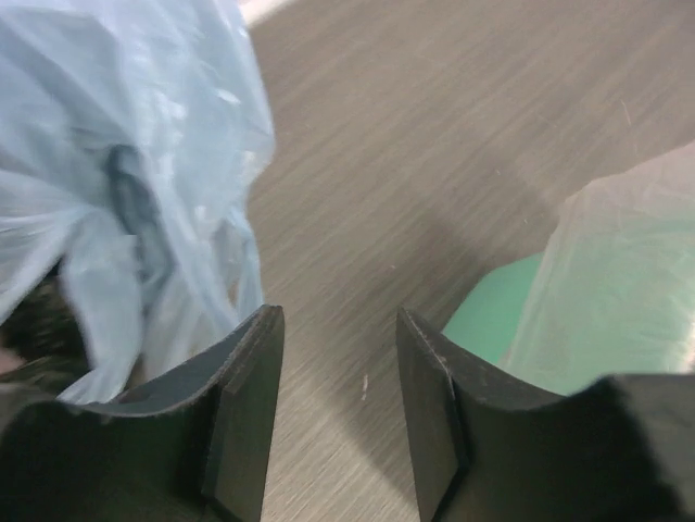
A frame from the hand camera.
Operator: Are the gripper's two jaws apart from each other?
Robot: Yes, there is an open gap between the two jaws.
Operator: Please determine how far apart the spot at pixel (255, 385) and the spot at pixel (619, 283) are. (Unit: inches)
Robot: 6.6 in
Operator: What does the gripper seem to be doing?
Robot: It seems to be moving with its jaws open near some plastic bags, perhaps to handle one of them or put something in it.
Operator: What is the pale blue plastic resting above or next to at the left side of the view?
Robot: It is next to the left gripper jaw, above the wood-look surface.
Operator: How long would a straight line from the spot at pixel (331, 270) to the spot at pixel (2, 190) be, in inches?
Robot: 10.1 in
